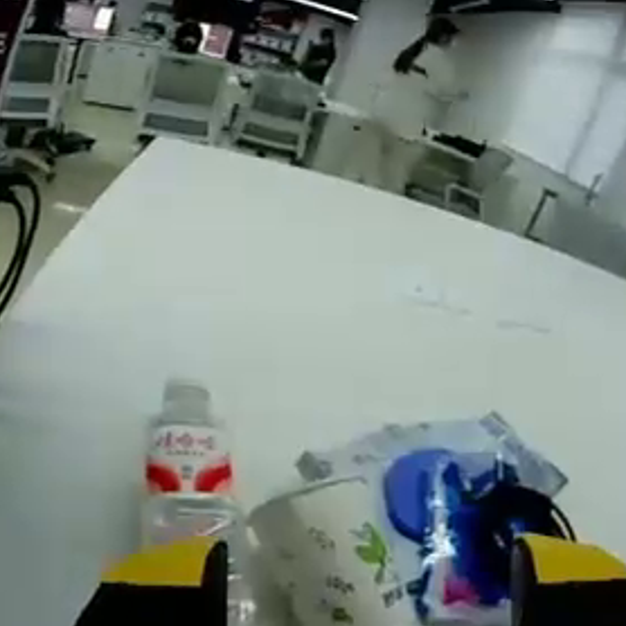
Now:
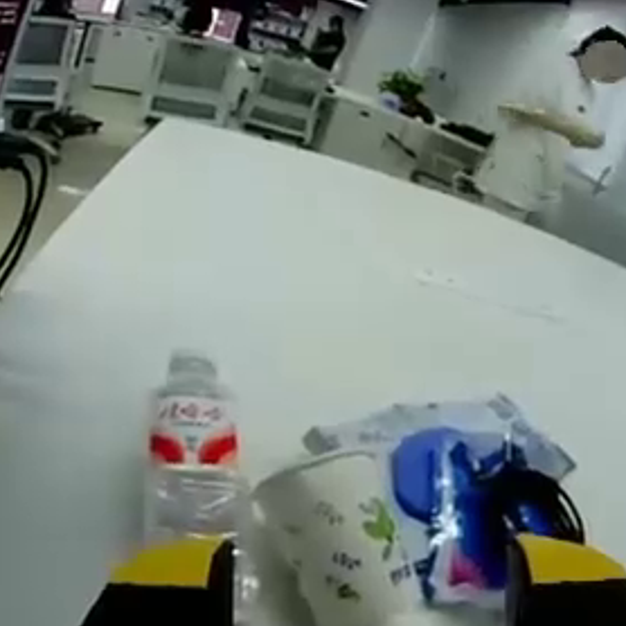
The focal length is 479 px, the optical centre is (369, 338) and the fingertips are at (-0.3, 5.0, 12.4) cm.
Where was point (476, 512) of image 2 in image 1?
[469, 531]
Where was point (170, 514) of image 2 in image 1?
[166, 539]
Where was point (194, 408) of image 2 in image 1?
[189, 438]
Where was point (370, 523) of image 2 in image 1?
[362, 548]
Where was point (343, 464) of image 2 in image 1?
[335, 491]
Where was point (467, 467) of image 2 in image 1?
[459, 487]
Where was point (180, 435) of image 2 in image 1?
[176, 464]
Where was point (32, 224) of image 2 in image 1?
[28, 250]
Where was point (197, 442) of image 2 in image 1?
[192, 471]
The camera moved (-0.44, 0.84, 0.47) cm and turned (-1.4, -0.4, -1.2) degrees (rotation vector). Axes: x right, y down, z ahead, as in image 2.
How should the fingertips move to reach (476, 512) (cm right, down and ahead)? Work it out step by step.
In image 1: (469, 531)
Lens distortion: too large to triangulate
Depth: about 29.4 cm
Right of the camera: about 7.0 cm
Down from the camera: about 11.4 cm
Offset = (right, down, depth) - fingertips = (7.0, 11.4, 29.4) - (-0.3, 5.0, 12.4) = (7.3, 6.4, 17.0) cm
Would closing now pinch that exact spot? no
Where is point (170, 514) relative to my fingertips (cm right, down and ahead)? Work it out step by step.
In image 1: (166, 539)
Lens distortion: too large to triangulate
Depth: about 19.8 cm
Right of the camera: about -9.3 cm
Down from the camera: about 8.2 cm
Offset = (right, down, depth) - fingertips = (-9.3, 8.2, 19.8) - (-0.3, 5.0, 12.4) = (-9.0, 3.2, 7.4) cm
Would closing now pinch that exact spot? no
